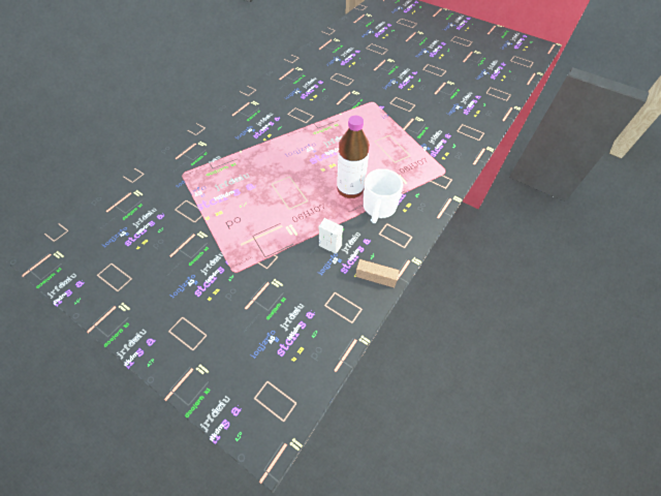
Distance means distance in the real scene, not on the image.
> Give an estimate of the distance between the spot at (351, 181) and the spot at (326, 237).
0.15 m
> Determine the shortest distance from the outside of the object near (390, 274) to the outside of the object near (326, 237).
0.06 m
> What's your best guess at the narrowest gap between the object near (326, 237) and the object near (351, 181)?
0.12 m
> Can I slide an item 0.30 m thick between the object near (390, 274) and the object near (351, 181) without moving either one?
nope
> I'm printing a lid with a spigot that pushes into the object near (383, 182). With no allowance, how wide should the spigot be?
0.08 m
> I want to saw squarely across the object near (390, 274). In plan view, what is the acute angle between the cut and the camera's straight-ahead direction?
18 degrees
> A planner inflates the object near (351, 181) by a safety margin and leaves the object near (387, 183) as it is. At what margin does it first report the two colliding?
0.01 m
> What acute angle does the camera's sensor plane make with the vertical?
57 degrees
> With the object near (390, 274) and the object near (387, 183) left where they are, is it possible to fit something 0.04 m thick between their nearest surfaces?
yep
